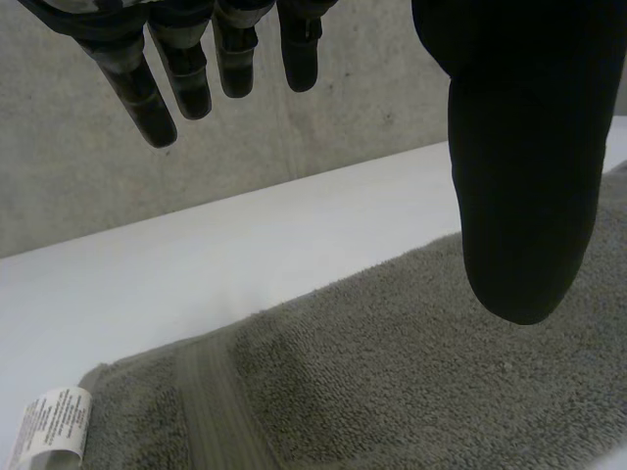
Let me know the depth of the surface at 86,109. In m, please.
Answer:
0.579 metres
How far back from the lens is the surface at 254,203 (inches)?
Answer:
25.2 inches
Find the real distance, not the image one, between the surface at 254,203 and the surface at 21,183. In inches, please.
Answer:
13.9 inches
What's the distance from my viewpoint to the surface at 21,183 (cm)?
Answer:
58.0 centimetres
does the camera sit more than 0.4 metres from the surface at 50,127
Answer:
Yes
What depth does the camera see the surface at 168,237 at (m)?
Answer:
0.555 metres
